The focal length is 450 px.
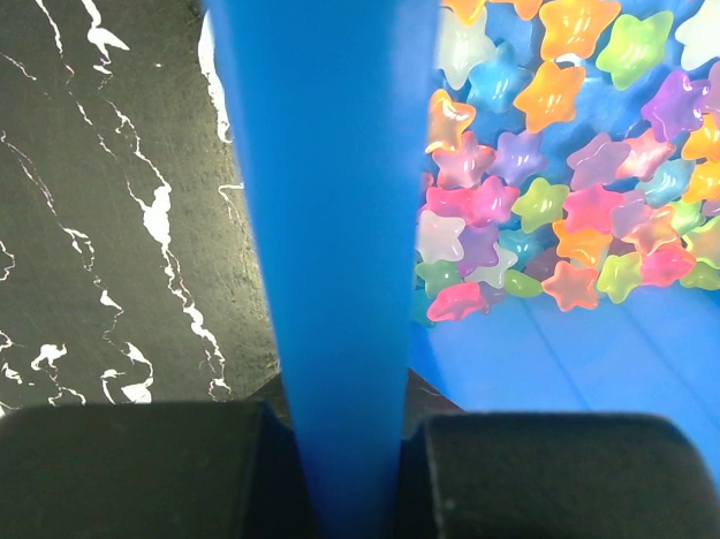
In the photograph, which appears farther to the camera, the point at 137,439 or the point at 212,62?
the point at 212,62

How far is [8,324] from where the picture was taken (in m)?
0.218

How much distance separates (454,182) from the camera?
0.157 meters

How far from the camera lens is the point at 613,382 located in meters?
0.157

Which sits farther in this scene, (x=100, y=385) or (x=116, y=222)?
(x=100, y=385)

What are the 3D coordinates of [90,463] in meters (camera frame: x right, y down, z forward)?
(-0.020, 0.014, 0.033)

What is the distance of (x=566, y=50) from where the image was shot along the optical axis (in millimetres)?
139

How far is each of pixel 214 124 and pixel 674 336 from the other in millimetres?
198

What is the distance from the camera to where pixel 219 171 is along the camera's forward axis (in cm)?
19.1

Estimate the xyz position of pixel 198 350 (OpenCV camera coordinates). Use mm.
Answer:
(-84, 43, 235)

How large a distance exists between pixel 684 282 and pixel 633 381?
6.1 centimetres

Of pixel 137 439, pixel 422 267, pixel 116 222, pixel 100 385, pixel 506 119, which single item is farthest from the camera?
pixel 100 385

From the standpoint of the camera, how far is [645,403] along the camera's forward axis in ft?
0.493

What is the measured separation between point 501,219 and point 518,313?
4.0 centimetres

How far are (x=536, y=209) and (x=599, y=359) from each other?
6.0 centimetres

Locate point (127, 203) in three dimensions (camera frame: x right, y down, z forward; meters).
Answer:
(-0.101, -0.029, 0.194)

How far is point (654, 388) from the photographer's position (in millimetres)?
154

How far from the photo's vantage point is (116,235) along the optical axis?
20.1 cm

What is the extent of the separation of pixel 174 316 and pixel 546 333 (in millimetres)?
172

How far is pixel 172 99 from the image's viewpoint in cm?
17.6

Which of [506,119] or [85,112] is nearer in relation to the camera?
[506,119]

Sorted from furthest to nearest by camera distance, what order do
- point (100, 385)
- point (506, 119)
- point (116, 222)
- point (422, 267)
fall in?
point (100, 385) → point (116, 222) → point (422, 267) → point (506, 119)

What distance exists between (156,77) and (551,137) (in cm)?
14.7
